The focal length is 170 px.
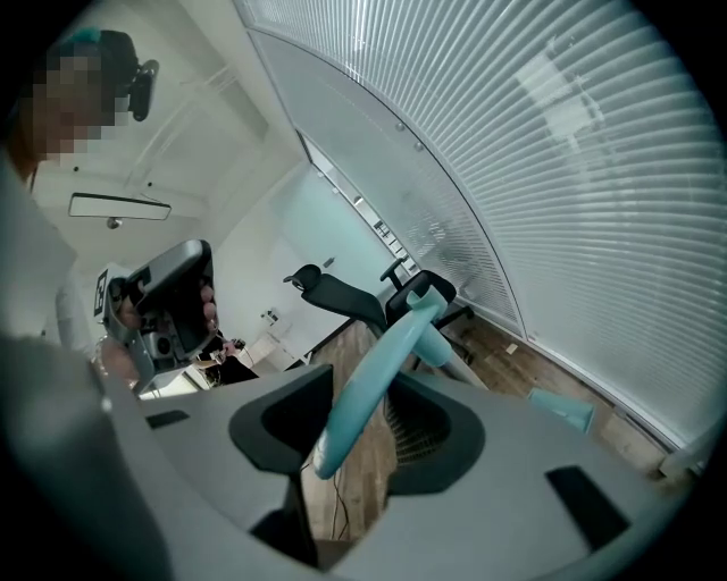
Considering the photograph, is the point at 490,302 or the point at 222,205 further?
the point at 222,205

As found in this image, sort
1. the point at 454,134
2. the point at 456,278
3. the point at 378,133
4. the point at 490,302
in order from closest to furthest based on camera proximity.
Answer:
the point at 454,134, the point at 378,133, the point at 490,302, the point at 456,278

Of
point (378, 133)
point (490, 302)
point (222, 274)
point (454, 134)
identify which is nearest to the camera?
point (454, 134)

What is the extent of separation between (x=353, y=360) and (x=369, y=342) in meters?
0.29

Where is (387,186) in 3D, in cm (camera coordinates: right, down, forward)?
(15.8, -61.2, 100.1)

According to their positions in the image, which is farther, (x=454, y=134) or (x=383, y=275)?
(x=383, y=275)

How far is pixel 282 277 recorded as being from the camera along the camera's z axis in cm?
257.6

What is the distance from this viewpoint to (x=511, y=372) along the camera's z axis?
66.6 cm

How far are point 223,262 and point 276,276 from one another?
1.07m

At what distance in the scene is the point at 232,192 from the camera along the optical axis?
2.31 meters

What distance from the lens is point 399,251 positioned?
265.2 cm

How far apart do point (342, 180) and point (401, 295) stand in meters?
2.31

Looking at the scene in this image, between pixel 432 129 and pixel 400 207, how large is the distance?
26.29 inches

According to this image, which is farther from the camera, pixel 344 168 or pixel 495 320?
pixel 344 168

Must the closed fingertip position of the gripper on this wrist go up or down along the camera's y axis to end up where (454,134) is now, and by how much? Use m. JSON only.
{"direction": "up", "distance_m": 0.484}

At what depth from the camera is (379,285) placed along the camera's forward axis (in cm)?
267.0

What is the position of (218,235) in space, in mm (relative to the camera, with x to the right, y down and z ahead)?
(-2500, -825, 2406)

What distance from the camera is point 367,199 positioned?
1.52 metres

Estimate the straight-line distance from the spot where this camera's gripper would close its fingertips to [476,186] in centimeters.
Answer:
63.6

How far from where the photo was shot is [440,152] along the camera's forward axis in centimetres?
47.2

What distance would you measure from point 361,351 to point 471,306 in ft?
4.28

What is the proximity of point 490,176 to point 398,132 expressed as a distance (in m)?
0.39

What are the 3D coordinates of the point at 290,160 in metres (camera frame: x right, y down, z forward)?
(-1.170, -1.973, 2.299)

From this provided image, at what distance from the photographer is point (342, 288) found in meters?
1.25

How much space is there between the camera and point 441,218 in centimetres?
78.2

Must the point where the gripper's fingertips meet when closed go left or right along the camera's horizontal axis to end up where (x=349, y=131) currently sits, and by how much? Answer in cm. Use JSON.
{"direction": "left", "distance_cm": 7.2}

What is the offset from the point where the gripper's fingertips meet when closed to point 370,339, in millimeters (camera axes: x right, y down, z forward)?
(103, 642, 1923)
